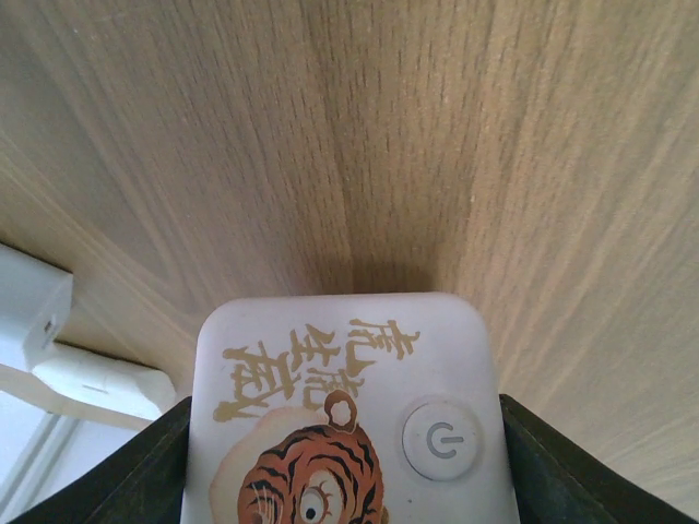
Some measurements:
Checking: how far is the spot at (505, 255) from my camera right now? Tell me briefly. The range from the camera to the spot at (505, 255) is 3.7 inches.
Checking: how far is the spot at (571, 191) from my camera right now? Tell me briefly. The range from the camera to the spot at (571, 191) is 3.0 inches.
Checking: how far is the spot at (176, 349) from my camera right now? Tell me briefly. The range from the camera to the spot at (176, 349) is 7.6 inches.
